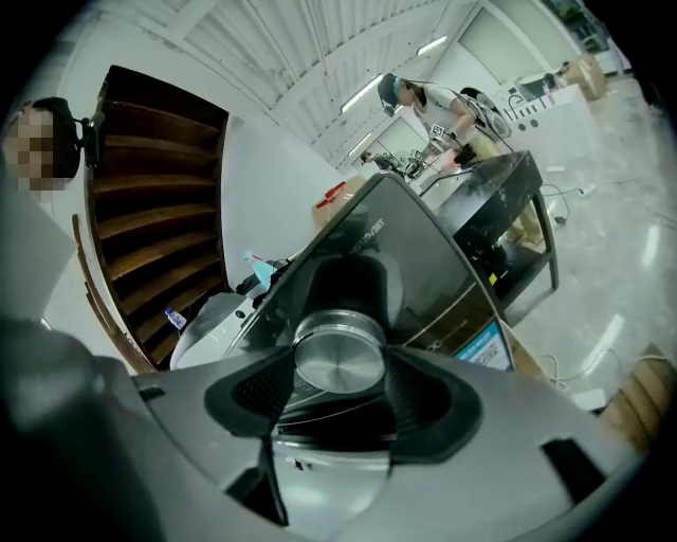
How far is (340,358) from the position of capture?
0.09 m

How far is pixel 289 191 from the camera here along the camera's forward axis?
1.46 m

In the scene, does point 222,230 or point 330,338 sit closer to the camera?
point 330,338

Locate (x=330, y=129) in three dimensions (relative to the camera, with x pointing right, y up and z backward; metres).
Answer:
(-0.171, 3.420, -3.253)

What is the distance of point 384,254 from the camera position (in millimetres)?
89

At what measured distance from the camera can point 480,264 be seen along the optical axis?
458mm

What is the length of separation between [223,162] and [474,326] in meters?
2.10

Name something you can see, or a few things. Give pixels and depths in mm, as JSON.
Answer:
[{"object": "dial", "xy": [339, 359], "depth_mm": 90}]

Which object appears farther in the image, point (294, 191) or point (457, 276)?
point (294, 191)

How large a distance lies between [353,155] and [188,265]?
262.96 inches

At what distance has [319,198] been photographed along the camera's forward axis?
1.50 meters

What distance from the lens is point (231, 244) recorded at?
1614mm

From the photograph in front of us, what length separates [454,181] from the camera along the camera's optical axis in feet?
2.43

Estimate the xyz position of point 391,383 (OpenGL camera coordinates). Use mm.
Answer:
(32, -68, -79)

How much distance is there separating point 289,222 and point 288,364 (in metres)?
1.62

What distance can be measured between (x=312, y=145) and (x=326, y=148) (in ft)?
2.90

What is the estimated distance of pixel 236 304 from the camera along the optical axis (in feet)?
2.44
